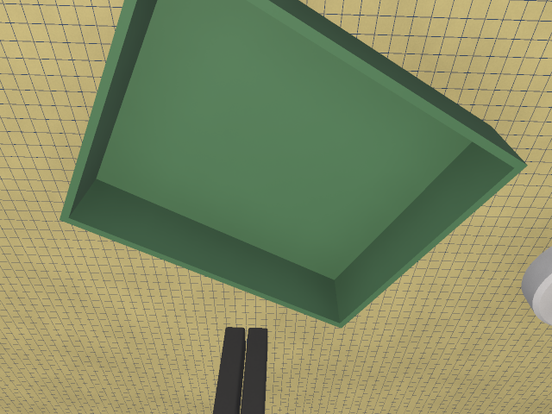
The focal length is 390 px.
Estimate the camera's range to the spot at pixel column 97, row 146. In m, please. Number only.
=> 0.199
What distance is the tray seen at column 276, row 153 from the camera at? In m, please. Number only.
=> 0.229
What's the spatial distance between the tray seen at column 276, row 153 and the spot at pixel column 12, row 121? In m, please. Number only.
=> 0.152
What's the z-distance of the spot at pixel column 505, row 283 from the camera? In m, please. Number only.
=> 0.297
